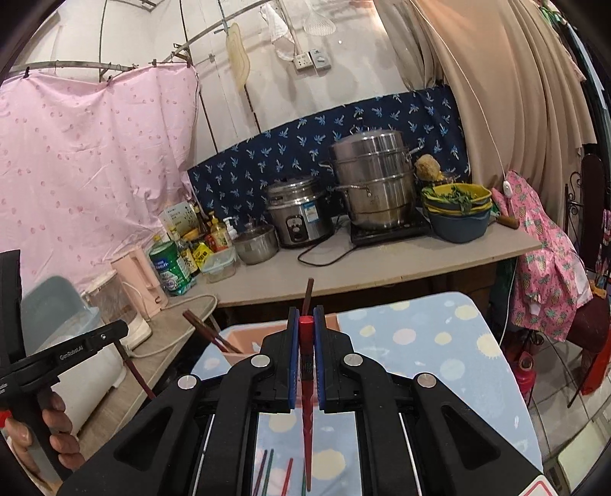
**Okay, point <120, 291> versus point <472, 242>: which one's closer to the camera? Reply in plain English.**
Point <472, 242> is nearer the lens.

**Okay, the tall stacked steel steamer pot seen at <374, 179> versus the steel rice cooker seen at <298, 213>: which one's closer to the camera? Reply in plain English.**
The tall stacked steel steamer pot is nearer the lens.

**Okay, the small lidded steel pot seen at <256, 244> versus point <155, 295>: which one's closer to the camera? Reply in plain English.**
Point <155, 295> is nearer the lens.

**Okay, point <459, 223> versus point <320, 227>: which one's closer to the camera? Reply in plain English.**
Point <459, 223> is nearer the lens.

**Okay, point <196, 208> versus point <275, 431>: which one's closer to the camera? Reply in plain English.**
Point <275, 431> is nearer the lens.

